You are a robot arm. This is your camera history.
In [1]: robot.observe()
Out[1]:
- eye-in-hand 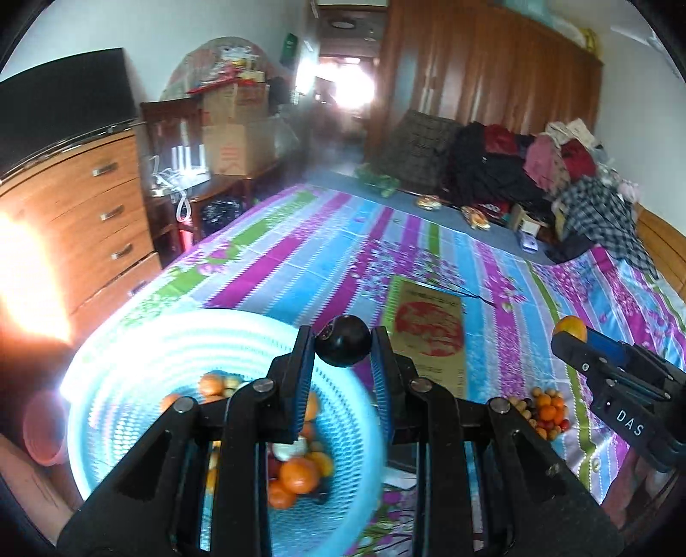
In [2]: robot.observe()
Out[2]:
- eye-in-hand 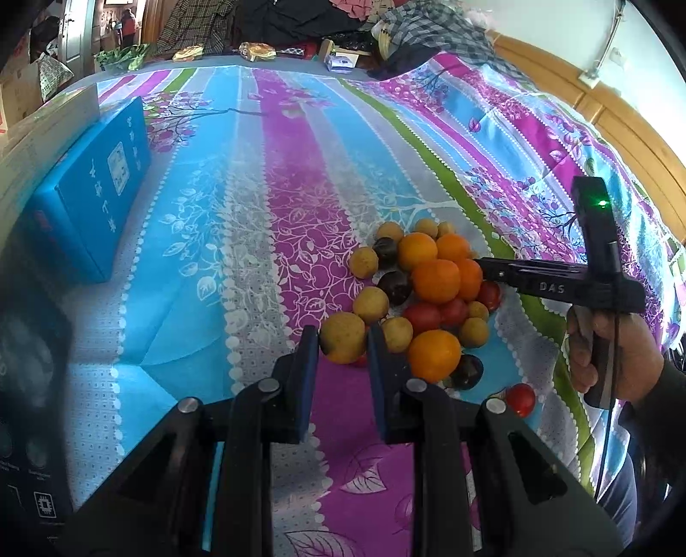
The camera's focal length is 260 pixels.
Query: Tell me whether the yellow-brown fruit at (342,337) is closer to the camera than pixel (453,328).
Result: Yes
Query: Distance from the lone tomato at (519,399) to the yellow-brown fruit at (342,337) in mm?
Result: About 154 mm
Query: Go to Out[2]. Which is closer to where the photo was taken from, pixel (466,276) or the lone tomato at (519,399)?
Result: The lone tomato at (519,399)
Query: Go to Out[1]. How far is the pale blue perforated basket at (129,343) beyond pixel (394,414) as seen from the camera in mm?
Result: About 176 mm
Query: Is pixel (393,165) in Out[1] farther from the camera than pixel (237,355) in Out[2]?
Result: Yes
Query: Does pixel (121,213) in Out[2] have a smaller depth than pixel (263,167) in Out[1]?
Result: Yes
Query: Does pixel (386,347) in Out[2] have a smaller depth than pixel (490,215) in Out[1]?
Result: Yes
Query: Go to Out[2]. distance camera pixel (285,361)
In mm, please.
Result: About 88 mm
